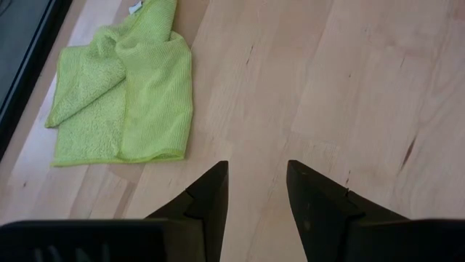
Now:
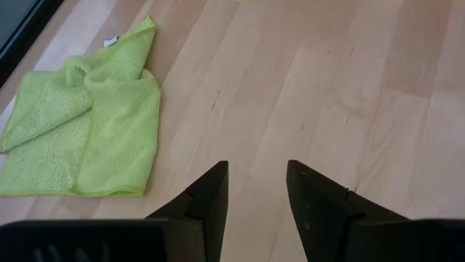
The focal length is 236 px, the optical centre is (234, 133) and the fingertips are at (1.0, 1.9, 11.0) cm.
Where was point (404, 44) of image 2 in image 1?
out of view
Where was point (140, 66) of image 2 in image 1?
[168, 28]
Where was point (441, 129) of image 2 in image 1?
out of view
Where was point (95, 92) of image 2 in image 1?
[127, 59]
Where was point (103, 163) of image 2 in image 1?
[143, 130]
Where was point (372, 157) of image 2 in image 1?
[435, 102]
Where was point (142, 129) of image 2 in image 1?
[176, 93]
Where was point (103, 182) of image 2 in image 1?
[145, 148]
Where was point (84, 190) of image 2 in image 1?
[128, 156]
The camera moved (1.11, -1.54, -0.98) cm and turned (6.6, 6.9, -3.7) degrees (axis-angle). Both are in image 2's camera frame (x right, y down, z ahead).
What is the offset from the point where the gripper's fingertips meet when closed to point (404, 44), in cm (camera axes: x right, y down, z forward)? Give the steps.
Match in image 1: out of view, so can't triangulate
Estimated depth ≈ 25.3 cm
Right of the camera ≈ 18.5 cm
Down from the camera ≈ -9.7 cm
Offset = (right, down, depth) - fingertips = (18.5, -9.7, 25.3) - (1.0, 1.9, 11.0) = (17.5, -11.6, 14.3) cm
If I closed now, would that point be between the fingertips? no
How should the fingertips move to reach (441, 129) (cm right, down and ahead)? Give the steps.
Match in image 1: out of view, so can't triangulate
Estimated depth ≈ 21.9 cm
Right of the camera ≈ 19.5 cm
Down from the camera ≈ -0.4 cm
Offset = (right, down, depth) - fingertips = (19.5, -0.4, 21.9) - (1.0, 1.9, 11.0) = (18.5, -2.3, 10.9) cm
If I closed now, would that point be between the fingertips? no
